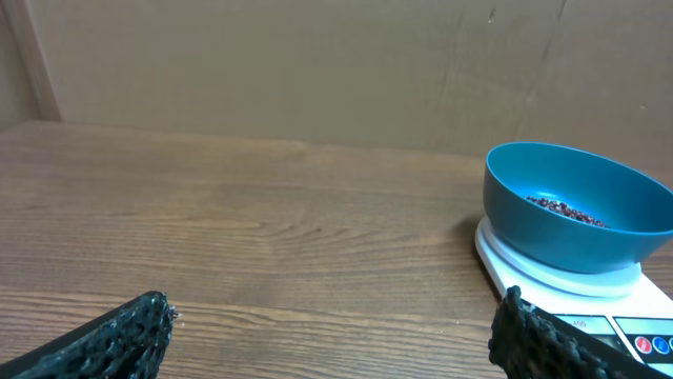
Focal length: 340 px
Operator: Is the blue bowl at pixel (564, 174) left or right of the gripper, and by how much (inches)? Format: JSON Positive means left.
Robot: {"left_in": -10.3}
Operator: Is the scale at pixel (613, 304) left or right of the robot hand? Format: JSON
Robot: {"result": "right"}
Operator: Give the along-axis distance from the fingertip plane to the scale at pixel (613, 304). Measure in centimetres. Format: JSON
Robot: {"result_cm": 15.2}
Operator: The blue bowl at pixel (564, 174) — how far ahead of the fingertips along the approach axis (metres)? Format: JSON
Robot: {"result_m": 0.290}
